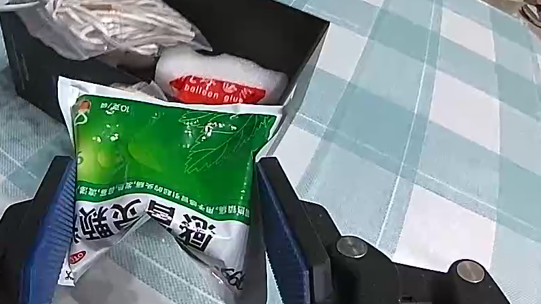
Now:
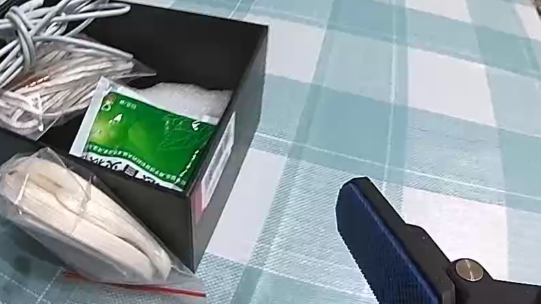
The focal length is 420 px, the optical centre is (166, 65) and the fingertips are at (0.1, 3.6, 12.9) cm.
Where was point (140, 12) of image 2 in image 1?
out of view
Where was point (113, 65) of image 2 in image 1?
[179, 26]
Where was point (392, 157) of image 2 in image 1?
[407, 157]
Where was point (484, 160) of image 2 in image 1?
[484, 179]
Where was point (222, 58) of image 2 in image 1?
[281, 44]
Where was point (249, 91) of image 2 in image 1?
[303, 76]
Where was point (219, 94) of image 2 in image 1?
[274, 74]
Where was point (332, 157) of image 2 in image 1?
[358, 145]
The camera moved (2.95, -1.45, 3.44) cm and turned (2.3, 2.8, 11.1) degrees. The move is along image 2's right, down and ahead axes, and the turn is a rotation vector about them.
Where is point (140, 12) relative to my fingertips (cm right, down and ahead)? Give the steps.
In image 1: out of view, so can't triangulate
Depth by eye ≈ 25.9 cm
Right of the camera = (x − centre x) × depth ÷ focal length = (140 − 166) × 25.9 ÷ 420 = -1.6 cm
Down from the camera = (y − centre y) × depth ÷ focal length = (12 − 65) × 25.9 ÷ 420 = -3.3 cm
Offset = (right, down, depth) − fingertips = (-1.6, -3.3, 25.9) − (0.1, 3.6, 12.9) = (-1.7, -6.9, 13.0) cm
Between the fingers? no
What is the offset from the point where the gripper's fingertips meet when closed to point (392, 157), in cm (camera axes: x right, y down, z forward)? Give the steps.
In image 1: (407, 157)
Lens distortion: too large to triangulate
Depth by eye ≈ 23.1 cm
Right of the camera ≈ 14.1 cm
Down from the camera ≈ 5.7 cm
Offset = (right, down, depth) − fingertips = (14.1, 5.7, 23.1) − (0.1, 3.6, 12.9) = (14.0, 2.1, 10.2) cm
Between the fingers? no
